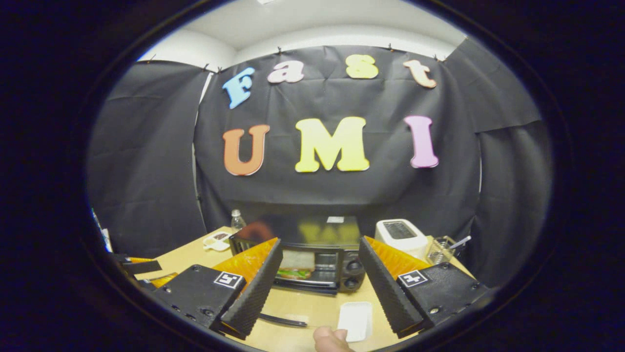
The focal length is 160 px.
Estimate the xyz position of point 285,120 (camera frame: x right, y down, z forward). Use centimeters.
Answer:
(-15.8, -37.2, 79.6)

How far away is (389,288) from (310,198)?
71.2 centimetres

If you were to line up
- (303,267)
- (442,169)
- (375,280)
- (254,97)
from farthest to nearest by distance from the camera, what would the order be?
(254,97)
(442,169)
(303,267)
(375,280)

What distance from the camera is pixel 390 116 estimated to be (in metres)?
0.692

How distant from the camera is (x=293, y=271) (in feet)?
1.184

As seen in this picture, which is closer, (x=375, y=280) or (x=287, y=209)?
(x=375, y=280)

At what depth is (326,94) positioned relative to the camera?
758 mm

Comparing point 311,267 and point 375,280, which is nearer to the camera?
point 375,280

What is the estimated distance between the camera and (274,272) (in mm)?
112

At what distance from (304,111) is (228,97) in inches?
23.95

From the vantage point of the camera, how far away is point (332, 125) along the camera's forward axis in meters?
0.761

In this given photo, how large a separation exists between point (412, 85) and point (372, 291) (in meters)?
1.123

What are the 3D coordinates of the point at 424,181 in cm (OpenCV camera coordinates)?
(57.2, 0.8, 66.7)

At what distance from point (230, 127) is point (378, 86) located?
945 mm

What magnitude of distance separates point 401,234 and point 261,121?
2.989ft

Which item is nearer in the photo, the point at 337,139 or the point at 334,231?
the point at 334,231

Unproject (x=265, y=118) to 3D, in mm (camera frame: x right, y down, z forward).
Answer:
(-276, -397, 807)

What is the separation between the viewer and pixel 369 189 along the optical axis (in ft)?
2.381

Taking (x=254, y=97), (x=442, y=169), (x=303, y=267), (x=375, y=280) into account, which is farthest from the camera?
(x=254, y=97)

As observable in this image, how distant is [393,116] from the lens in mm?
688

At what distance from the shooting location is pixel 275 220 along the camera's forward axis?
48.7 centimetres

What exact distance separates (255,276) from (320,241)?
28.0cm

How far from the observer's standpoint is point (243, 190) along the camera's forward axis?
828mm
